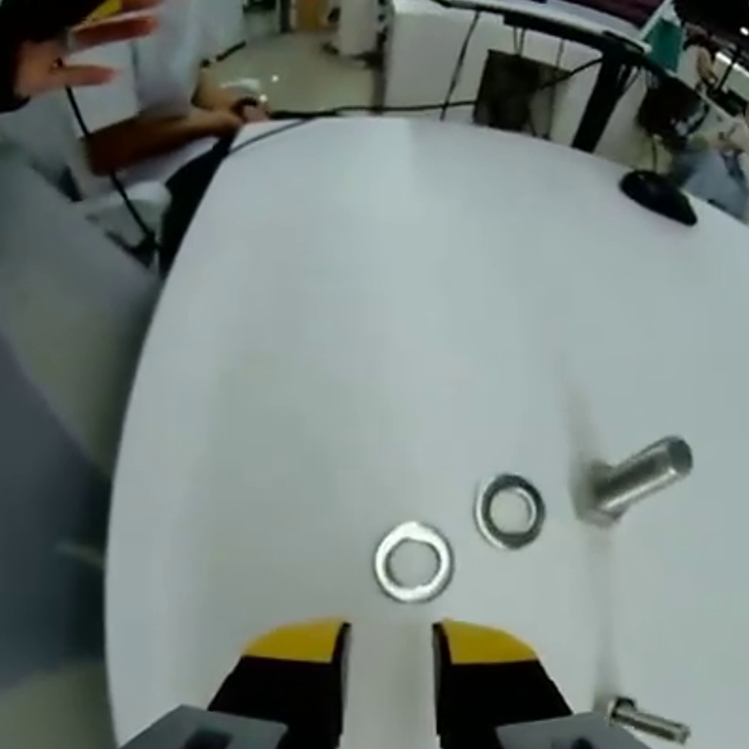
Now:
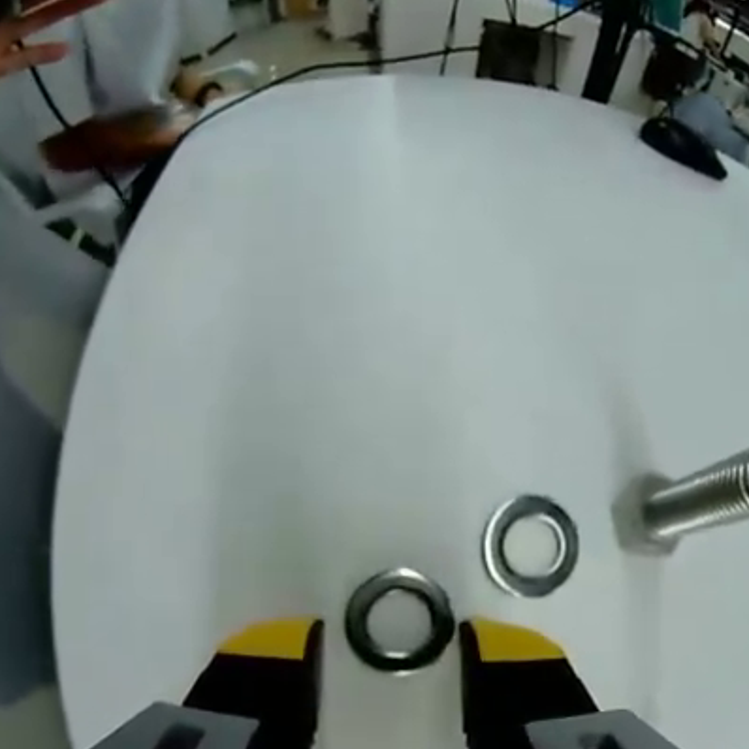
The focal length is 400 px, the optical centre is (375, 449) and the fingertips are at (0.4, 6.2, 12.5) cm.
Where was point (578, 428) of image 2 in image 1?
[544, 426]
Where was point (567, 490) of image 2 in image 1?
[535, 470]
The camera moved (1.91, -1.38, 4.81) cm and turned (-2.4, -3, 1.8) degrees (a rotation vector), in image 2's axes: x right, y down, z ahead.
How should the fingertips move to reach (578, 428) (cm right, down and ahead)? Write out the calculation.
In image 1: (544, 426)
Lens distortion: noticeable, but triangulation still works here
With the camera's turn undone = (544, 426) rotated by (2.4, 3, -1.8) degrees = (569, 403)
Disparity in y = 403 - 428 = -25 px
Pixels from centre = 403 - 449 = -46 px
Depth = (focal length × move down - pixels from centre × move ahead) / disparity = (400 × (-1.38) - (-46) × 4.81) / (-25) = (-552 - (-221.26)) / (-25) = -330.74 / (-25) = 13.2 cm
Right of the camera ≈ 7.4 cm
Down from the camera ≈ -0.8 cm
Offset = (right, down, depth) - fingertips = (7.4, -0.8, 13.2) - (0.4, 6.2, 12.5) = (7.0, -7.0, 0.7) cm
Would closing now pinch that exact spot? no
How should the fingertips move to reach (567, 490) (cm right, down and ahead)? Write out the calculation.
In image 1: (535, 470)
Lens distortion: noticeable, but triangulation still works here
With the camera's turn undone = (535, 470) rotated by (2.4, 3, -1.8) degrees = (560, 448)
Disparity in y = 448 - 490 = -42 px
Pixels from centre = 448 - 449 = -1 px
Depth = (focal length × move down - pixels from centre × move ahead) / disparity = (400 × (-1.38) - (-1) × 4.81) / (-42) = (-552 - (-4.81)) / (-42) = -547.19 / (-42) = 13.0 cm
Right of the camera ≈ 6.8 cm
Down from the camera ≈ 1.4 cm
Offset = (right, down, depth) - fingertips = (6.8, 1.4, 13.0) - (0.4, 6.2, 12.5) = (6.4, -4.8, 0.5) cm
Would closing now pinch that exact spot? no
